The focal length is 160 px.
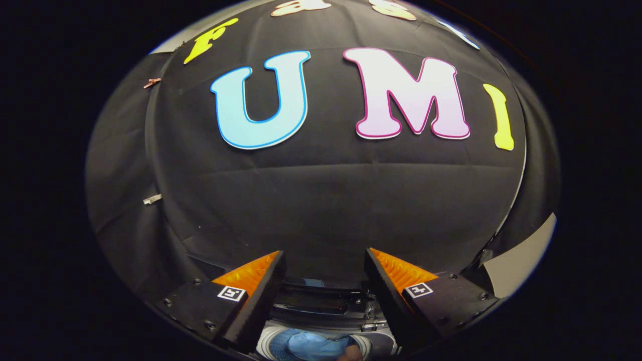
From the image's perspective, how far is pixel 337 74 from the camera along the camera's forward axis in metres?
0.347

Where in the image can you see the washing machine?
(325, 308)

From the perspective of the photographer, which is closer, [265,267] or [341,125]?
[265,267]

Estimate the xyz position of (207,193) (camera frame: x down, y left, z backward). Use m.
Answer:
(0.028, 0.434, -0.497)

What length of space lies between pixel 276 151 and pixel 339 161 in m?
0.178

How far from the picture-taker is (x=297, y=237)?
1.694 feet

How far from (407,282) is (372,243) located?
0.454 meters

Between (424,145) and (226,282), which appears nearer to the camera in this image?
(226,282)

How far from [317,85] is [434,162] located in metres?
0.421

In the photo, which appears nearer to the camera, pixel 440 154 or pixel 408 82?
pixel 408 82

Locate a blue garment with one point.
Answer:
(313,346)

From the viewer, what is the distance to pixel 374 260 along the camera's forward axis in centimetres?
12.1

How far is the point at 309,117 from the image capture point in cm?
39.9

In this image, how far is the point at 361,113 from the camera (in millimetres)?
386

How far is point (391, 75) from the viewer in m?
0.329

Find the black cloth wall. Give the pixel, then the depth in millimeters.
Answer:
[330,200], 468 millimeters

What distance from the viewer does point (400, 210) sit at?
0.461 metres

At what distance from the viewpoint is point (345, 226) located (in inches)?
19.28

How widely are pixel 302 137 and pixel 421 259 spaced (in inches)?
26.09

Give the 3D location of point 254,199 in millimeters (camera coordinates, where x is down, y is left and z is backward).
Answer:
(44, 224, -484)
